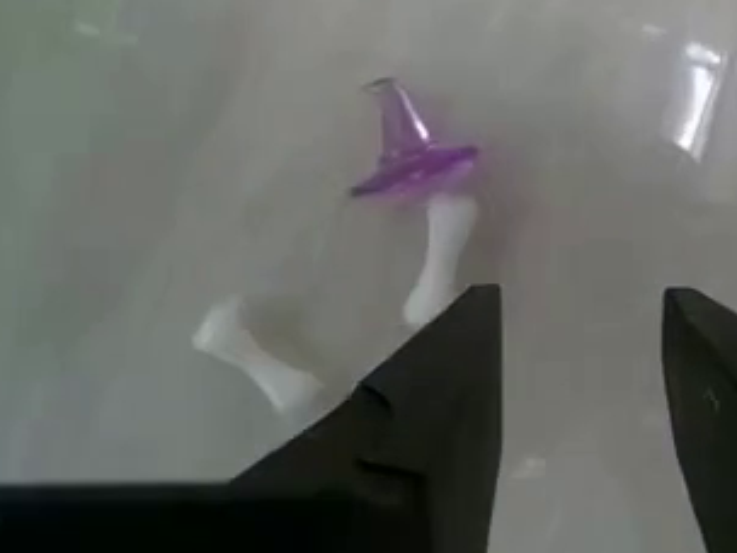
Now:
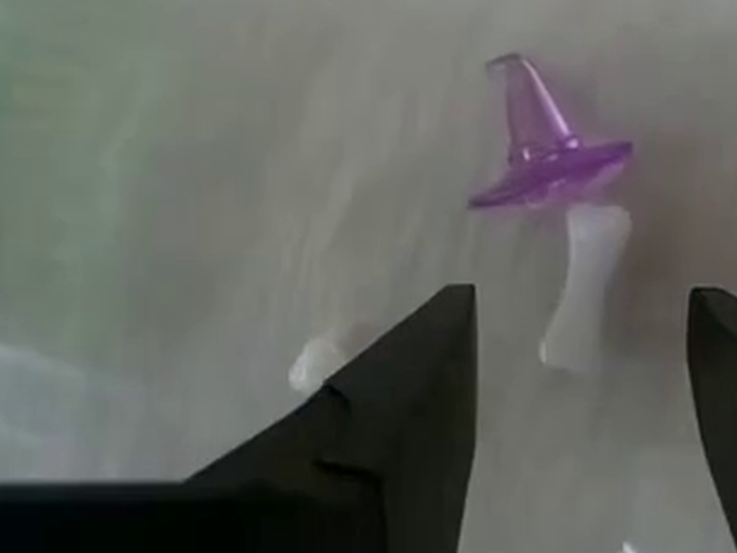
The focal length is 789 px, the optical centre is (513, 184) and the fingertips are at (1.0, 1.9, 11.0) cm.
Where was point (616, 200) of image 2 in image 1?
[467, 191]
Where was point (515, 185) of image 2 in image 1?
[385, 179]
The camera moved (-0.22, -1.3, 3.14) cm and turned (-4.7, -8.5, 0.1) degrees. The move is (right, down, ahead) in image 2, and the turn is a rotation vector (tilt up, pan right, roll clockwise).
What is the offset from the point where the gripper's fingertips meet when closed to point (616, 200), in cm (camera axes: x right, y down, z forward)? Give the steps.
Match in image 1: (467, 191)
Lens distortion: small
With the camera's turn undone = (467, 191) rotated by (4.7, 8.5, -0.1) degrees = (584, 126)
Disparity in y = 126 − 200 = -74 px
Pixels from centre = 126 − 184 = -58 px
Depth = (focal length × move down − pixels from centre × move ahead) / disparity = (789 × (-1.3) − (-58) × 3.14) / (-74) = (-1025.7 − (-182.12)) / (-74) = -843.58 / (-74) = 11.4 cm
Right of the camera = (x − centre x) × depth / focal length = (616 − 513) × 11.4 / 789 = 1.5 cm
Down from the camera = (y − centre y) × depth / focal length = (200 − 184) × 11.4 / 789 = 0.2 cm
Offset = (right, down, depth) − fingertips = (1.5, 0.2, 11.4) − (1.0, 1.9, 11.0) = (0.5, -1.7, 0.4) cm
Would the fingertips close on that exact spot? maybe
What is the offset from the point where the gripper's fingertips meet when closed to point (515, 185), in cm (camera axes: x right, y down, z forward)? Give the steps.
Match in image 1: (385, 179)
Lens distortion: small
With the camera's turn undone = (385, 179) rotated by (4.7, 8.5, -0.1) degrees = (503, 115)
Disparity in y = 115 − 185 = -70 px
Pixels from centre = 115 − 184 = -69 px
Depth = (focal length × move down − pixels from centre × move ahead) / disparity = (789 × (-1.3) − (-69) × 3.14) / (-70) = (-1025.7 − (-216.66)) / (-70) = -809.04 / (-70) = 11.6 cm
Right of the camera = (x − centre x) × depth / focal length = (515 − 513) × 11.6 / 789 = 0.0 cm
Down from the camera = (y − centre y) × depth / focal length = (185 − 184) × 11.6 / 789 = 0.0 cm
Offset = (right, down, depth) − fingertips = (0.0, 0.0, 11.6) − (1.0, 1.9, 11.0) = (-1.0, -1.9, 0.6) cm
Would the fingertips close on that exact spot? maybe
